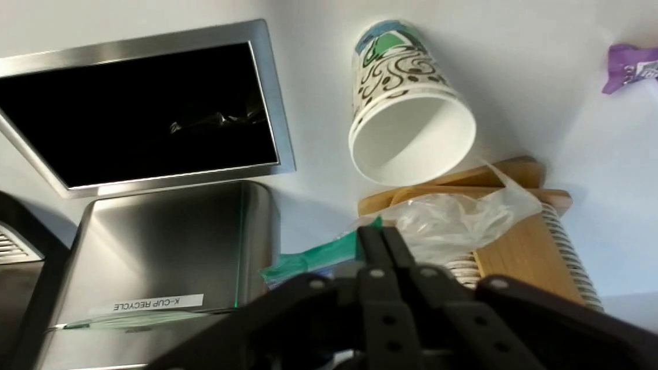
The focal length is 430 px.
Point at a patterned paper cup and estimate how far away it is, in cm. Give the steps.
Location: (413, 130)
Edges: (354, 50), (437, 176)
Apparent size = sqrt((437 - 354)**2 + (176 - 50)**2) = 151 px
Actual size ~ 12.4 cm
Distance from the camera = focal length * actual size / apparent size = 430 * 12.4 / 151 = 35.3 cm
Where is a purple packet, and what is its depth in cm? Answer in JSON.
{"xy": [637, 64], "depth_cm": 38.0}
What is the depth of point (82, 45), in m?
0.37
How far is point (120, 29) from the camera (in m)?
0.36
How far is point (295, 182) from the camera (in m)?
0.52
